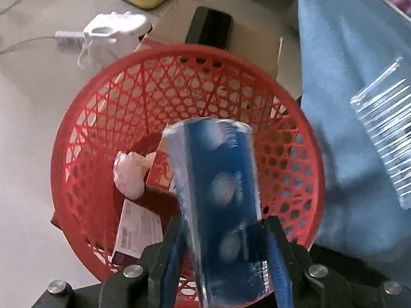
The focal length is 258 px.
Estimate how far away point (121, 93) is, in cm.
22.3
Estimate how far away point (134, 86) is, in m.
0.229
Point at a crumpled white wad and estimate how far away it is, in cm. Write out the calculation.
Pixel: (130, 167)
Opposite edges: (123, 195), (136, 152)
Size in pixels = √((136 - 123)² + (195 - 152)²) = 45 px
True size ≈ 4.9 cm
Distance from the camera = focal length × true size / size in pixels = 258 × 4.9 / 45 = 28.1 cm
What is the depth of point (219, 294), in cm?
10.1
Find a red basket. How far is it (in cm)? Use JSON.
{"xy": [85, 138], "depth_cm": 20.0}
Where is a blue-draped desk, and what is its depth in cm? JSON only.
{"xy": [345, 71], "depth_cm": 22.5}
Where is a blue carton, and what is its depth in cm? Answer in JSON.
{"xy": [219, 201], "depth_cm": 10.5}
